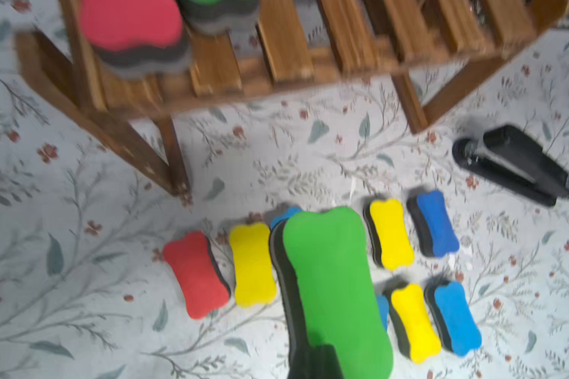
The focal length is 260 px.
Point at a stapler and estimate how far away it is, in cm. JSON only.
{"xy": [544, 182], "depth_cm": 31.4}
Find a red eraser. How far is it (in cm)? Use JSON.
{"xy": [187, 254], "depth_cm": 22.9}
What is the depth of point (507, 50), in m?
0.190
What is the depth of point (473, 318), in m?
0.299
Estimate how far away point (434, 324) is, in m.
0.287
